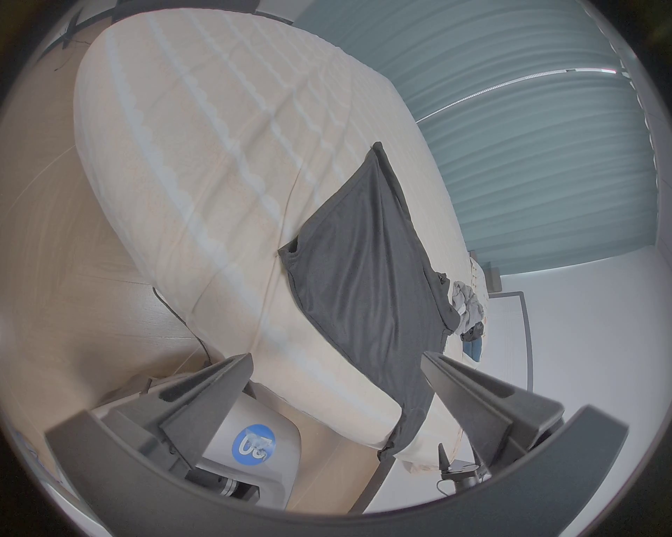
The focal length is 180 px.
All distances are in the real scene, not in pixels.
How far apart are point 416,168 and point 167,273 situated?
0.76 m

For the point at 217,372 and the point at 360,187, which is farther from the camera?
the point at 360,187

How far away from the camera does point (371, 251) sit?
283 millimetres

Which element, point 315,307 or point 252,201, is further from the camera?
point 315,307

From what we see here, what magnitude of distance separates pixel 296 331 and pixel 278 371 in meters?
0.05

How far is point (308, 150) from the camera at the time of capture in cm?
22.3

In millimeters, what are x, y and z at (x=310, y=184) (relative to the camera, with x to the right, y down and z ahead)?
(-31, -107, 218)

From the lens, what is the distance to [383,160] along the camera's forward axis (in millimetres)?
352

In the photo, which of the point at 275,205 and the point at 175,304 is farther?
the point at 275,205

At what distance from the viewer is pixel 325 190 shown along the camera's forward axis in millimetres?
235

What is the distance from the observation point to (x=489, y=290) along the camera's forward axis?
4.606ft

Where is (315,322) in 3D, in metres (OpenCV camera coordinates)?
(-0.022, 0.060, 0.194)

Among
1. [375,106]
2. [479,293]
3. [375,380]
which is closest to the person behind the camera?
[375,380]

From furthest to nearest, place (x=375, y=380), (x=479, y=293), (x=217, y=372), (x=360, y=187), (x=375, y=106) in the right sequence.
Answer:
(x=479, y=293)
(x=375, y=106)
(x=360, y=187)
(x=375, y=380)
(x=217, y=372)

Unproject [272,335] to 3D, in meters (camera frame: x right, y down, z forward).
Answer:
(-0.060, 0.066, 0.164)

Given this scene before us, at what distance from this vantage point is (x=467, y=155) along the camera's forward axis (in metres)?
1.11

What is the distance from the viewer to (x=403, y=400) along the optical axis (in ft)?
1.00

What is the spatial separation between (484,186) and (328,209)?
66.54 inches

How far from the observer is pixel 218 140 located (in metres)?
0.14

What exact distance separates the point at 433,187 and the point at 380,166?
568 millimetres

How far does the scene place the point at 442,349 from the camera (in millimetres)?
494

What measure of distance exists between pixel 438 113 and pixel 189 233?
5.728 ft

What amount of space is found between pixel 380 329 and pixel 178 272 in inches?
10.62
